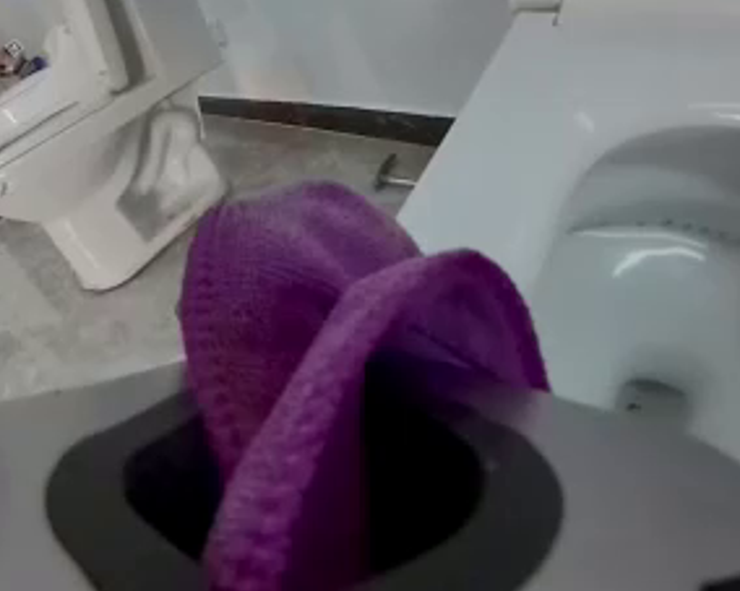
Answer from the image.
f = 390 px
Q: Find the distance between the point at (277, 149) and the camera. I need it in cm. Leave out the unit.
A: 119.5
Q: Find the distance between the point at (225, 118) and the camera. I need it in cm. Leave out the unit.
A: 146.8
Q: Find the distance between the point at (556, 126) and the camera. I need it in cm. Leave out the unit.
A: 20.3
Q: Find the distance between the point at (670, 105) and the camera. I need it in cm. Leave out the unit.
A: 19.9
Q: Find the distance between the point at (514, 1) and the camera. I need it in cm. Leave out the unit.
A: 28.2
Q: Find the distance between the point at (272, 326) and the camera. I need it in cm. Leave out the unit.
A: 8.9
